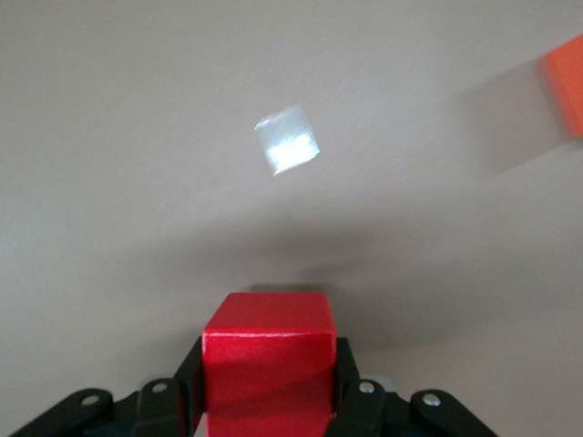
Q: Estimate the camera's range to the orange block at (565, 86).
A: The depth is 180 mm.
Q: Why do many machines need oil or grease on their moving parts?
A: It reduces friction, so the parts move smoothly and wear out more slowly.
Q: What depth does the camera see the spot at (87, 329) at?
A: It's 199 mm away.
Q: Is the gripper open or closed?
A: It is partly open, with its black jaws on either side of a red object.
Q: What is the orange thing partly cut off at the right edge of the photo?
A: It looks like part of a plain orange block.
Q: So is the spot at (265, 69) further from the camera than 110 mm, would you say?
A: Yes.
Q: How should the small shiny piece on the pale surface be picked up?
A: Gently, by its opposite edges.
